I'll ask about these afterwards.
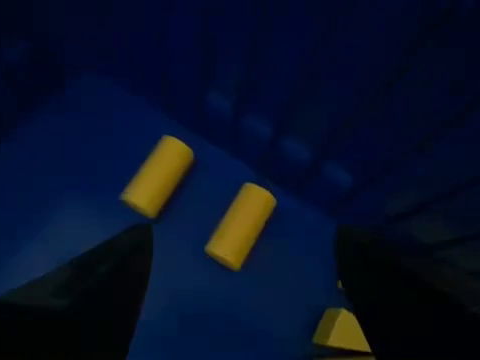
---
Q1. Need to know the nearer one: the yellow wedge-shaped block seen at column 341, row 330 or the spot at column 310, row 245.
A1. The yellow wedge-shaped block seen at column 341, row 330.

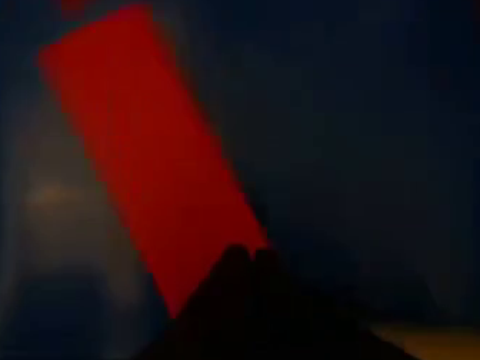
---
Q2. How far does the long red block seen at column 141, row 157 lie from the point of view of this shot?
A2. 0.116 m.

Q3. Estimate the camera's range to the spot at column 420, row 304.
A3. 0.121 m.

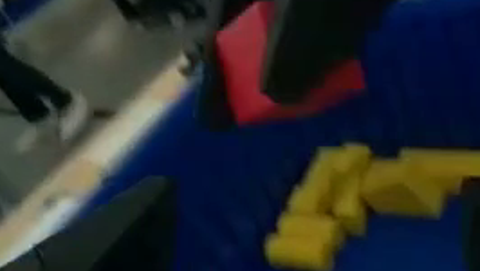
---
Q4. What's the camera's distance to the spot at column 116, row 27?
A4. 4.633 m.

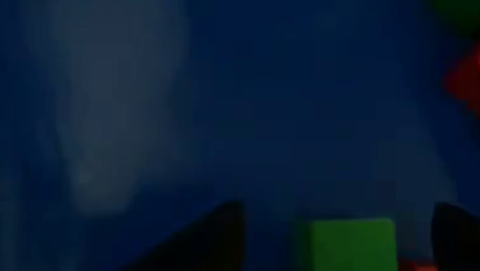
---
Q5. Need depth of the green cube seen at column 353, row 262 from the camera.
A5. 0.120 m.

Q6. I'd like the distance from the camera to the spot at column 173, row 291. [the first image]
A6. 0.233 m.

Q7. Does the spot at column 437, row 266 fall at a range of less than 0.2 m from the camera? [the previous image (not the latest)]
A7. No.

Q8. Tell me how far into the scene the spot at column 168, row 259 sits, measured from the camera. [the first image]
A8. 0.242 m.

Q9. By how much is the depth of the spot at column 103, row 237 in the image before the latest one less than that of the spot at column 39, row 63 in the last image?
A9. 0.081 m.

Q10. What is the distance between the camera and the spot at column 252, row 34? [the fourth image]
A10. 0.170 m.

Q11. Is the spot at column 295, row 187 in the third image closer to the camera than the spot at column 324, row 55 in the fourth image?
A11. No.

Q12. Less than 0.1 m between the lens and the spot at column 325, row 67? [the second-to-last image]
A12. No.

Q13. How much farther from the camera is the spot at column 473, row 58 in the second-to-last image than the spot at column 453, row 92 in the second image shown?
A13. 0.350 m.

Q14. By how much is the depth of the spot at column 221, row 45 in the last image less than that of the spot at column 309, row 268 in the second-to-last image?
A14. 0.395 m.

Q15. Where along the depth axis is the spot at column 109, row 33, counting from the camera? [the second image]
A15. 0.121 m.

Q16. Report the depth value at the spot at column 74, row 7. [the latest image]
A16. 0.166 m.

